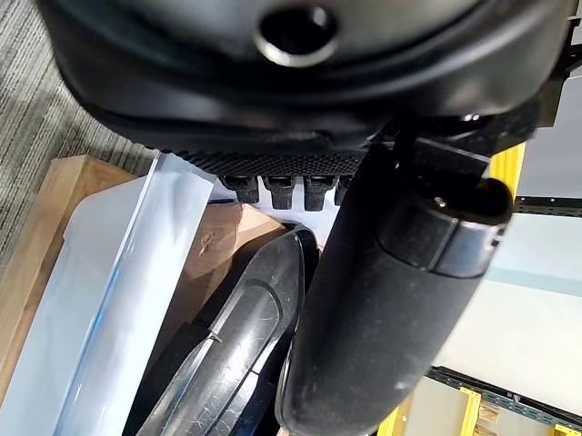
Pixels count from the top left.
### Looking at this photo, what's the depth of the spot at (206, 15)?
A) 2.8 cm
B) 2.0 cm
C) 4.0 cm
C

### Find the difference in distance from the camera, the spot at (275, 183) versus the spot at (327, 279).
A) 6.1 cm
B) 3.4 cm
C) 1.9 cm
A

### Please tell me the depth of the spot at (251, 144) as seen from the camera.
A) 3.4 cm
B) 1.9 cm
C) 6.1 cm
C

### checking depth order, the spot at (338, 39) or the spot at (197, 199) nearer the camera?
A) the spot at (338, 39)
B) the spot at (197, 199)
A

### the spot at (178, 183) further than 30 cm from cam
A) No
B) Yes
A

